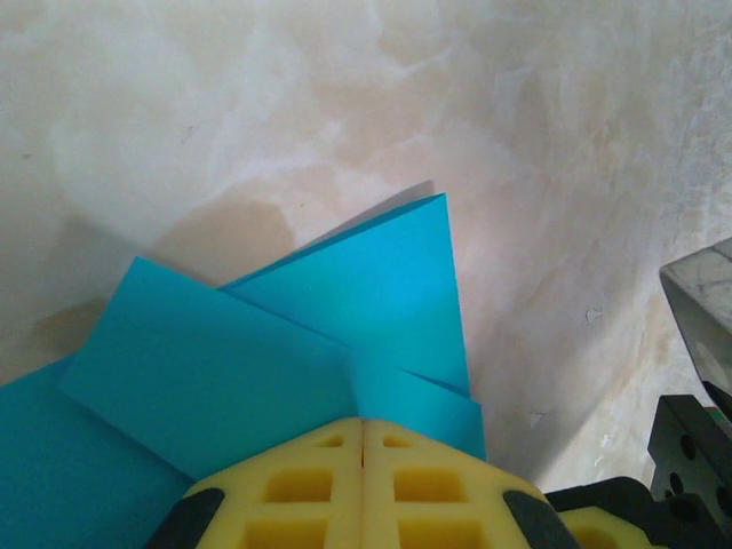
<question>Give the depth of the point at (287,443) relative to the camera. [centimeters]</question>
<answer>7.9 cm</answer>
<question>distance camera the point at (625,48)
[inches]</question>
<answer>6.6 in</answer>
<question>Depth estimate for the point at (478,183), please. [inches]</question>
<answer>4.5 in</answer>
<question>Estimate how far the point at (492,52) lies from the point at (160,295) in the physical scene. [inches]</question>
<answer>3.9 in</answer>
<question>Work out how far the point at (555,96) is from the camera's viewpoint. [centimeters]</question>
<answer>13.7 cm</answer>
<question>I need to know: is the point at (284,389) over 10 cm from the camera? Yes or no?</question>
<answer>no</answer>
